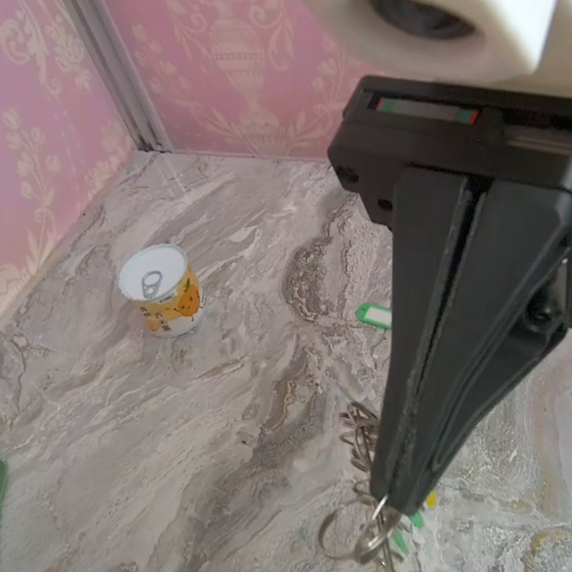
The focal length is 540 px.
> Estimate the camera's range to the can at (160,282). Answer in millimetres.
559 mm
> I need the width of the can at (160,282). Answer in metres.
0.066 m
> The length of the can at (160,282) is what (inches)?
3.8 in
